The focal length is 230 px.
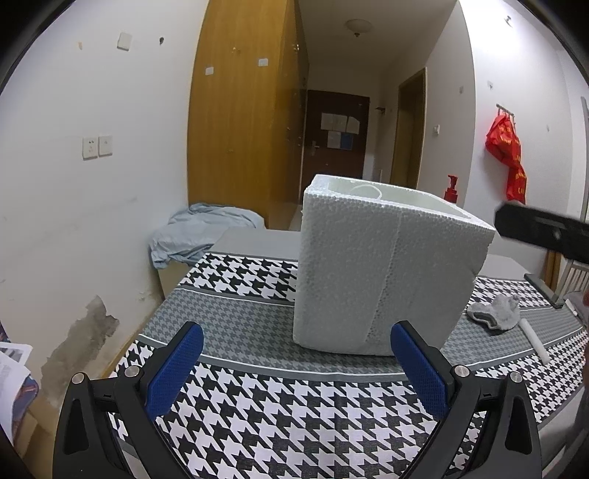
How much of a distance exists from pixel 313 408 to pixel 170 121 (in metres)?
1.48

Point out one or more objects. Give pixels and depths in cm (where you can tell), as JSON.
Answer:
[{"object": "white tube", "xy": [534, 341]}, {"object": "white foam box", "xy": [383, 265], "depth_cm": 17.4}, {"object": "houndstooth cloth", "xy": [258, 405], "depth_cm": 16.7}, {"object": "grey fuzzy sock", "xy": [497, 311]}]

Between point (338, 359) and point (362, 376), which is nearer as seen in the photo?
point (362, 376)

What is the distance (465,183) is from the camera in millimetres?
1138

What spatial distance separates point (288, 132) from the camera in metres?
1.81

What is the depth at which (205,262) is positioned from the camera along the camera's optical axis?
1.287 ft

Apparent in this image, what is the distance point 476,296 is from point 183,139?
163.6 cm

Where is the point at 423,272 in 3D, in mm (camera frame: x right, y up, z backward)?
(108, -14, -171)

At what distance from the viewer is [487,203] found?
1118mm

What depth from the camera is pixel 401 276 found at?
0.576ft

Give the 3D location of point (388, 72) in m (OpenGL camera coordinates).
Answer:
(1.409, 2.812, -2.407)

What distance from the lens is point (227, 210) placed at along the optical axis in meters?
1.38

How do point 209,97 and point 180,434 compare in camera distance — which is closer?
point 180,434

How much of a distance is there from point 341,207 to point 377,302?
0.298ft

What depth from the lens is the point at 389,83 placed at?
2.40 metres

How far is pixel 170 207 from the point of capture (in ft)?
4.07

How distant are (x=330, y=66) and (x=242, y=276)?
162.64 inches

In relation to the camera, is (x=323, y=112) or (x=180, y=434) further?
(x=323, y=112)
